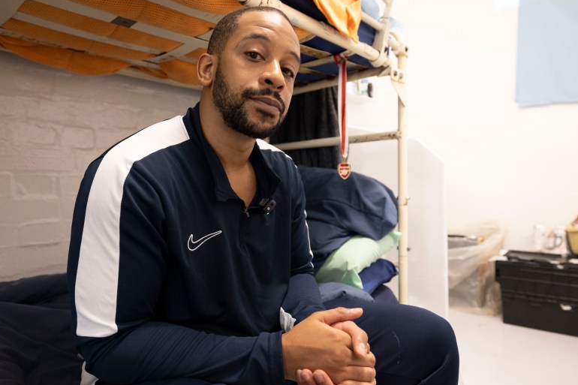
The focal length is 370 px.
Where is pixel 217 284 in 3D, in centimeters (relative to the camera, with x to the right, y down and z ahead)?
(-16, 20, 79)

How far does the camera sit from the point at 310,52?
151cm

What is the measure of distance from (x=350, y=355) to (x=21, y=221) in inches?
53.7

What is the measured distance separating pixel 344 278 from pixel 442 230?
0.69 meters

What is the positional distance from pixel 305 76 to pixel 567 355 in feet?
6.28

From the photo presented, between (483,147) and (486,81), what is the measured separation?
1.66ft

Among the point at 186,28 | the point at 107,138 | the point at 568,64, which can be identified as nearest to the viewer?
the point at 186,28

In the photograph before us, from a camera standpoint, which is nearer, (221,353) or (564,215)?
(221,353)

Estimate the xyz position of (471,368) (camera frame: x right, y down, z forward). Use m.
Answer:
(0.84, 0.82, 1.75)

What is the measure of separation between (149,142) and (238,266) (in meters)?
0.33

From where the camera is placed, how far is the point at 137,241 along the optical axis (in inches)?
26.6

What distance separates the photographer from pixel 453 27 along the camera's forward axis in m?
3.05

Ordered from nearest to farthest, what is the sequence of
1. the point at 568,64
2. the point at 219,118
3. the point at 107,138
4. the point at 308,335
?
the point at 308,335
the point at 219,118
the point at 107,138
the point at 568,64

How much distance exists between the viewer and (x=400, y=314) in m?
0.89

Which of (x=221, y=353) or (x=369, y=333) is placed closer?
(x=221, y=353)

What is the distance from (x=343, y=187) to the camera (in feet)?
5.32

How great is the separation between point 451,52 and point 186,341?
10.3 feet

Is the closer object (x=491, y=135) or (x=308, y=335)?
(x=308, y=335)

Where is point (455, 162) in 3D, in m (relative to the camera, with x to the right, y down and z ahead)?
(1.34, -0.24, 3.04)

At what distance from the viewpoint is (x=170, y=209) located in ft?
2.36

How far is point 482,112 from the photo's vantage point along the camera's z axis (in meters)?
2.94

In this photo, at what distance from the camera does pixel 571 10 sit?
2.58 m

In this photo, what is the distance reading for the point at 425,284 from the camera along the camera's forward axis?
6.15 ft
